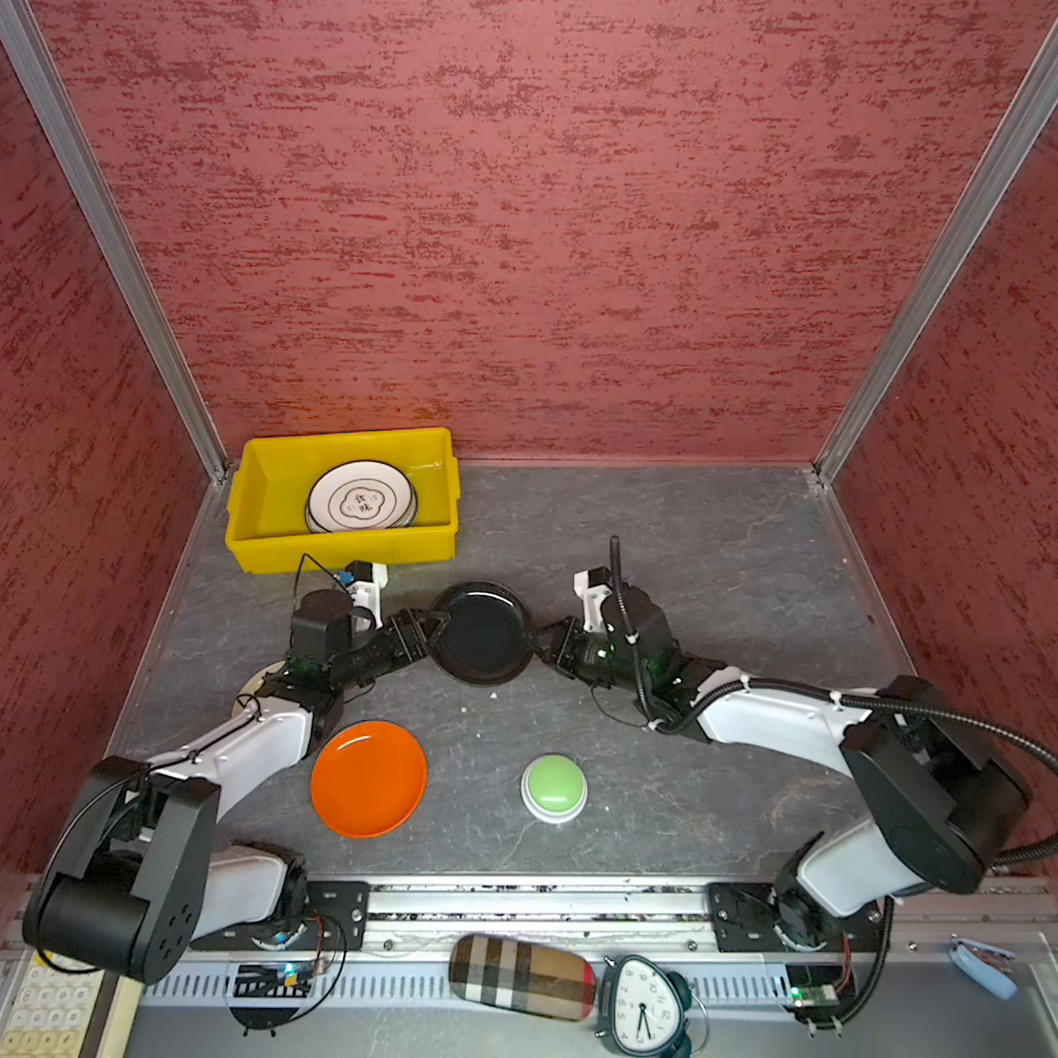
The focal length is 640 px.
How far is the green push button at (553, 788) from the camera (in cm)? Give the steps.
Physical size ≈ 8.7 cm
Endpoints: (553, 754), (553, 823)
Size in the image = 823 - 754 = 69 px
Distance = focal length · physical size / size in the image = 640 · 8.7 / 69 = 80.7 cm
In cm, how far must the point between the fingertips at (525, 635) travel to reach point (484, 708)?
14.1
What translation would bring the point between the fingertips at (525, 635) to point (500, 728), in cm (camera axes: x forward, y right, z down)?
3.3, -3.4, 13.9
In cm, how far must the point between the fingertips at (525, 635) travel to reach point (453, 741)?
18.4
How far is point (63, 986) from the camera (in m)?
0.69
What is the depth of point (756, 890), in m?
0.77
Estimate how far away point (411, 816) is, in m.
0.82
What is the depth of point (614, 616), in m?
0.69
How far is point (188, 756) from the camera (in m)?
0.49
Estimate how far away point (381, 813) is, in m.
0.82
